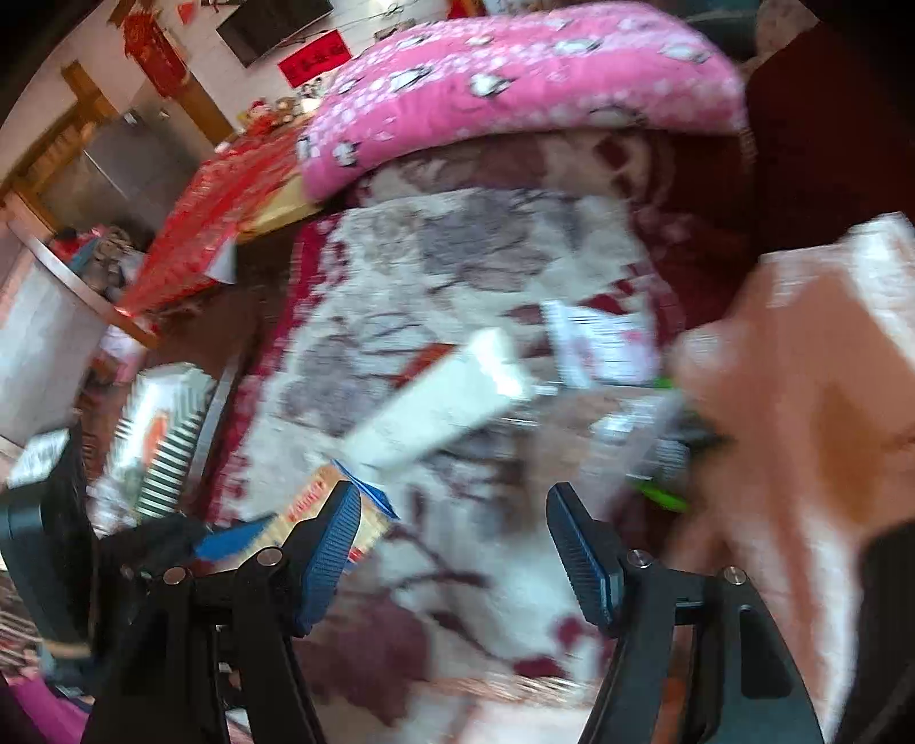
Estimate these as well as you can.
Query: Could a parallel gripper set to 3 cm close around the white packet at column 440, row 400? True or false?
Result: false
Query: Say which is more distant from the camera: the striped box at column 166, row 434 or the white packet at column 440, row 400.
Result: the striped box
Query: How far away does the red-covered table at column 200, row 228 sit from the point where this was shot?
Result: 74.9 cm
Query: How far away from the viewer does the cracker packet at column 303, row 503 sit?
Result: 17.6 cm
